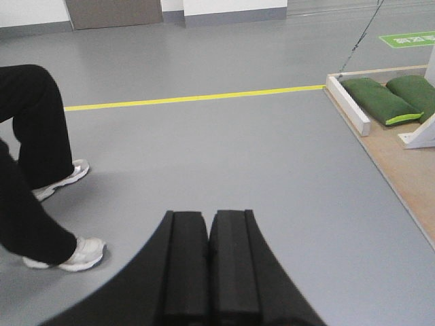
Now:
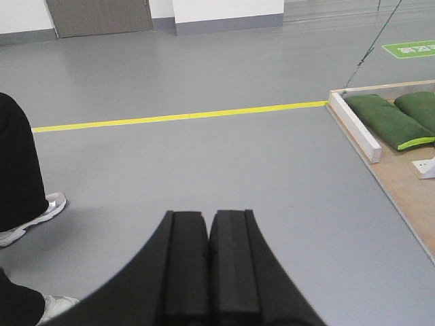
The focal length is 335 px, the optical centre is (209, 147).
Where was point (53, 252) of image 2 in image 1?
[80, 207]
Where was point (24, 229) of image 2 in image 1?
[53, 189]
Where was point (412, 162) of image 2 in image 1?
[398, 135]
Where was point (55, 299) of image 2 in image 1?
[85, 239]
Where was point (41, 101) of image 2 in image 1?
[61, 85]
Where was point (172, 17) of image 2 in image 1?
[182, 11]
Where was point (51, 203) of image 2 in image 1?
[76, 167]
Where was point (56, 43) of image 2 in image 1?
[71, 35]
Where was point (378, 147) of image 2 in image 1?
[368, 121]
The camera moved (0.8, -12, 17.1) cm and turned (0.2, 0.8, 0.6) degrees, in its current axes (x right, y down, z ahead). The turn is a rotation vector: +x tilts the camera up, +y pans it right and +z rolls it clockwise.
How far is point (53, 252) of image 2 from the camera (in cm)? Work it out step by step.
Same point in image 1: (80, 207)
Lens distortion: small
Corrected for the turn = (80, 207) rotated by (-0.2, -0.8, -0.6) degrees = (75, 210)
Disparity in y = 210 − 252 = -42 px
Pixels from centre = 210 − 147 = 63 px
Depth = (focal length × move down − pixels from centre × move ahead) ÷ disparity = (335 × (-12) − 63 × 17.1) ÷ (-42) = (-4020 − 1077.3) ÷ (-42) = -5097.3 ÷ (-42) = 121.4 cm
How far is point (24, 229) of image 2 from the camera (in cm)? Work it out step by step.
Same point in image 1: (53, 189)
Lens distortion: small
Corrected for the turn = (53, 189) rotated by (-0.2, -0.8, -0.6) degrees = (48, 192)
Disparity in y = 192 − 229 = -37 px
Pixels from centre = 192 − 147 = 45 px
Depth = (focal length × move down − pixels from centre × move ahead) ÷ disparity = (335 × (-12) − 45 × 17.1) ÷ (-37) = (-4020 − 769.5) ÷ (-37) = -4789.5 ÷ (-37) = 129.4 cm
